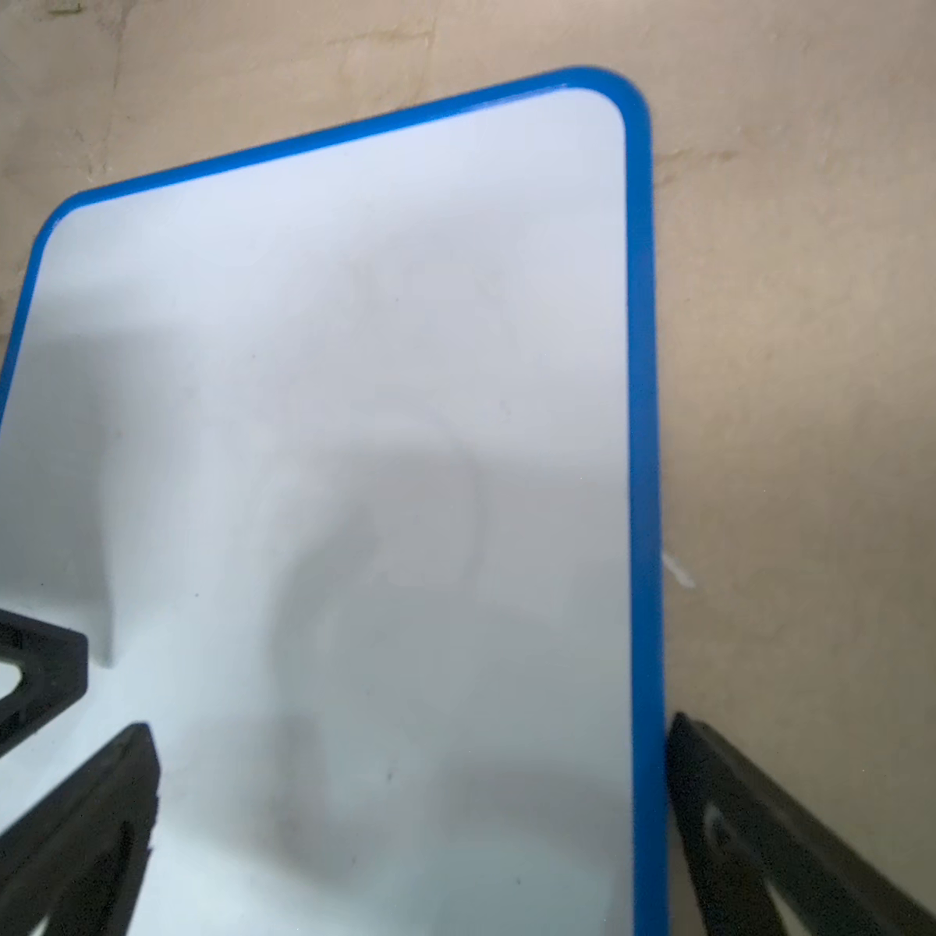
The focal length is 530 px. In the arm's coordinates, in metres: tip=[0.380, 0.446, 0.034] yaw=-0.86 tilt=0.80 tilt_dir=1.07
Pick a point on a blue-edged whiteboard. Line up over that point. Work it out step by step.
Blue-edged whiteboard: pixel (318, 469)
Where the gripper would land: (455, 739)
Error right in the image ≈ -0.037 m
Error up in the image ≈ 0.060 m
Image right, in the arm's axes = (cos(yaw), sin(yaw)) = (cos(-0.86), sin(-0.86)) = (0.652, -0.758)
Image up, in the arm's axes = (-sin(yaw), cos(yaw)) = (0.758, 0.652)
Move = error right × image right + error up × image up = -0.037 × (0.652, -0.758) + 0.060 × (0.758, 0.652) = (0.021, 0.067) m
Target = tip + move = (0.380, 0.446) + (0.021, 0.067) = (0.401, 0.513) m
Distance to move = √(0.021² + 0.067²) = 0.070 m
Lined up already (within 0.02 m)? 0.070 ≥ 0.02, so no
